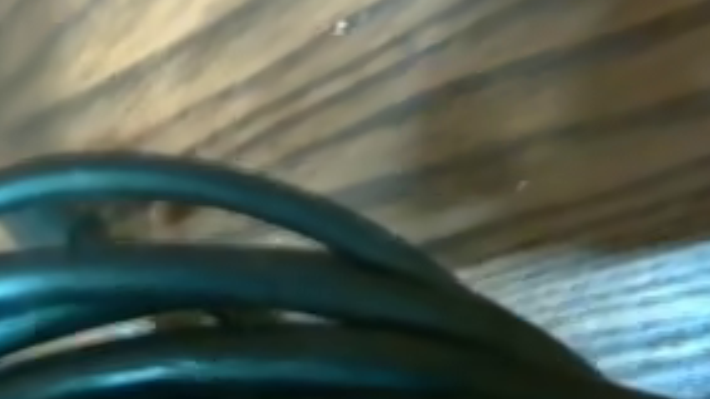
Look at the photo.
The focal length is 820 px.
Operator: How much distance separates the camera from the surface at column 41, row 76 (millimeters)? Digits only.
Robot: 134
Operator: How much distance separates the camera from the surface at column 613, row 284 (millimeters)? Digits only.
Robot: 111
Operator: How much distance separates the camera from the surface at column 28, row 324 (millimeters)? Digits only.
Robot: 66
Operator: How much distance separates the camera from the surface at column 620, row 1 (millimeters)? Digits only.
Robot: 95
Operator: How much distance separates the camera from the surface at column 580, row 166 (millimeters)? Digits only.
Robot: 106
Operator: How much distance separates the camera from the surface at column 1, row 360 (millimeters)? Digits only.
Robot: 68
